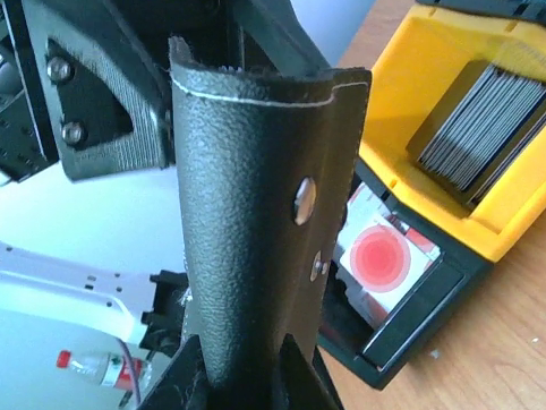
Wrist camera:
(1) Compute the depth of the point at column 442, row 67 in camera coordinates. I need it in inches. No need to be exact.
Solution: 15 inches
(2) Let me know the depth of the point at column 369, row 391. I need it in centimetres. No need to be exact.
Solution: 36 centimetres
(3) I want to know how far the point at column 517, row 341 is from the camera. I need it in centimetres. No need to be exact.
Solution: 28 centimetres
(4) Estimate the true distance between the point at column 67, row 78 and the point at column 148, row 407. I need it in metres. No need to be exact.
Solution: 0.11 metres
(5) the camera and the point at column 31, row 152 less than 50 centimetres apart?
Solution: yes
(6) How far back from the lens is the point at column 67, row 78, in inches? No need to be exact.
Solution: 5 inches
